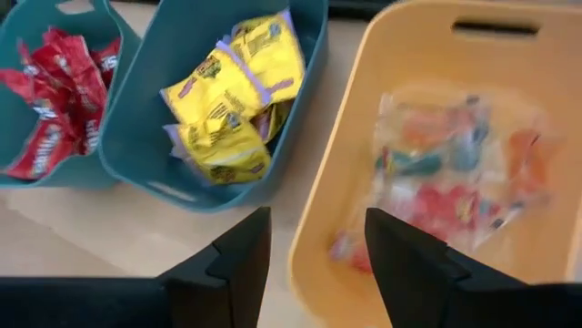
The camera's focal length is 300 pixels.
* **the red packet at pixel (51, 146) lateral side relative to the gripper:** left
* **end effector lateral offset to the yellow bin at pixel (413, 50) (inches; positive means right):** 3.1
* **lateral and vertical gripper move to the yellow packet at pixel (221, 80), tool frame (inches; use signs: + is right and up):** (-2.9, 1.4)
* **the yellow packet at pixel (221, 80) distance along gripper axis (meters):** 0.171
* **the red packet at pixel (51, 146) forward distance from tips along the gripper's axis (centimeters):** 20.4
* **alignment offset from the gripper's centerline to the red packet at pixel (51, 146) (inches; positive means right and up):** (-10.6, -1.3)
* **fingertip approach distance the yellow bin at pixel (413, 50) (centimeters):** 13.6
